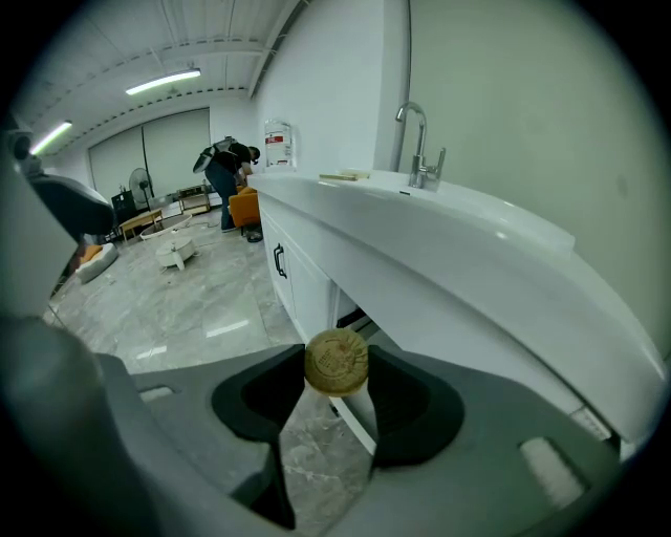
I'd like to know which is nearer the camera: the tap near (419, 131) or point (277, 358). point (277, 358)
how far away is point (463, 327) from the camera in this shot
Report lengths in cm. Leave out the unit. 8.6
Distance from the tap near (419, 131) to point (455, 192), in cm? Leave out the unit. 22.1
Assess if point (433, 250) is at a larger distance from the camera than point (307, 138). Write 1 for yes and 0 for no. 0
Measure how far point (307, 138) and point (341, 293) are from each other. Report lengths in cm. Leave out the unit. 131.1
